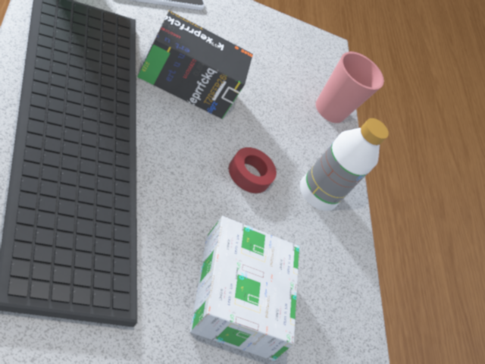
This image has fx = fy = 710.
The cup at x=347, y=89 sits 95.6 cm from the camera.
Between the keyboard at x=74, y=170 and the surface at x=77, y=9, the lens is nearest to the keyboard at x=74, y=170.
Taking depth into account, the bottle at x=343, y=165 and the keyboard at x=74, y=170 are 30.9 cm apart.
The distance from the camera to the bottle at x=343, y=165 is 83.4 cm.
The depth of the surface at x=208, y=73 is 85.9 cm.
